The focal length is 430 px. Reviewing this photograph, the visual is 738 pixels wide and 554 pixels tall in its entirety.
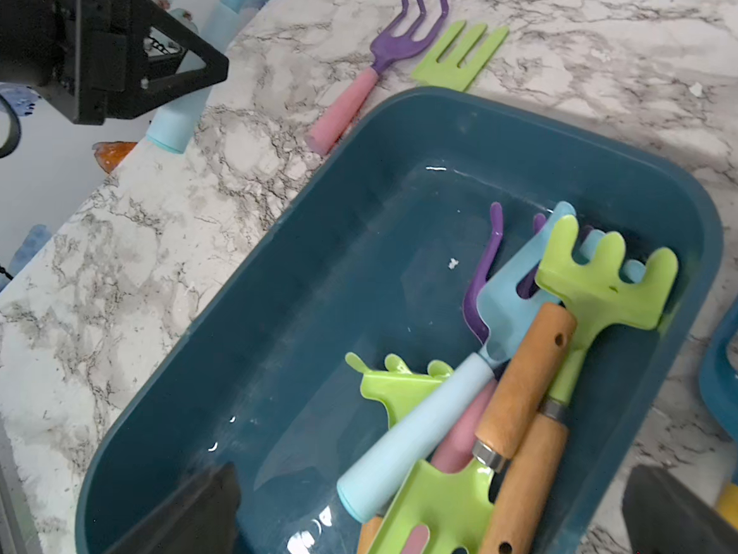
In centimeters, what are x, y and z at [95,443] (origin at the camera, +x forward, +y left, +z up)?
(40.2, 23.0, -13.2)

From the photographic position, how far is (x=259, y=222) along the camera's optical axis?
43.0cm

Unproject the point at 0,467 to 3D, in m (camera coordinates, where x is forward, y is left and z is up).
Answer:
(0.456, 0.344, -0.166)

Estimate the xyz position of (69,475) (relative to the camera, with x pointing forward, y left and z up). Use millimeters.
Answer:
(401, 249, -155)

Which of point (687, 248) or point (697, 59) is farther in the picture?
point (697, 59)

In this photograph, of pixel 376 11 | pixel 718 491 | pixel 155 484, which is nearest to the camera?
pixel 718 491

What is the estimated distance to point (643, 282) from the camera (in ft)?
0.73

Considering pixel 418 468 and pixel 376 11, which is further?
pixel 376 11

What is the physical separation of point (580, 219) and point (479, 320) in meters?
0.10

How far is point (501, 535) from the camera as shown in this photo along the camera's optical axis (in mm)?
208

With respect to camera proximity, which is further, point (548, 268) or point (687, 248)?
point (548, 268)

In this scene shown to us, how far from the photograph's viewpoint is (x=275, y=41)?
1.871 ft

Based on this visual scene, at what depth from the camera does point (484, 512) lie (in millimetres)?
223

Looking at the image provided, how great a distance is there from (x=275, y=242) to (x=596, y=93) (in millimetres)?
275

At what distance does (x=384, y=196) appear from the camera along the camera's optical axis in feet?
1.13

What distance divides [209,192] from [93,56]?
273mm

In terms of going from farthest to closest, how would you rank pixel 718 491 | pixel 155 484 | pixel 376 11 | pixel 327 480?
pixel 376 11 > pixel 155 484 > pixel 327 480 > pixel 718 491

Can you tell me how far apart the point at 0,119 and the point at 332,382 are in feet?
1.80

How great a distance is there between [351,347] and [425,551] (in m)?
0.14

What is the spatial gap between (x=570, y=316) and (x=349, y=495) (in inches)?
5.65

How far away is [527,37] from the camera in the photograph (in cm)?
37.8

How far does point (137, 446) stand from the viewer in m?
0.30

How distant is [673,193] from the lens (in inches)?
7.84
